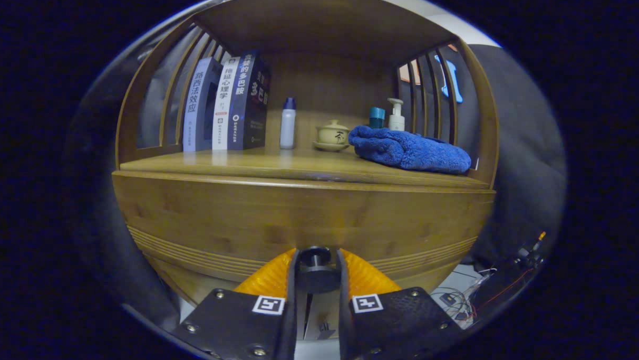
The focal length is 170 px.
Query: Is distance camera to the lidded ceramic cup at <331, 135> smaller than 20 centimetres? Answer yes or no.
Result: No.
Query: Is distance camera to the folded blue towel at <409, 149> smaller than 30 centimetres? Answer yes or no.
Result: Yes.
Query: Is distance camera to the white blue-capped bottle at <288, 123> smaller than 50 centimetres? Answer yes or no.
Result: Yes.
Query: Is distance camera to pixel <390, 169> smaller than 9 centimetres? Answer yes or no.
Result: No.
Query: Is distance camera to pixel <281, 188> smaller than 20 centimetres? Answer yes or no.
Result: Yes.
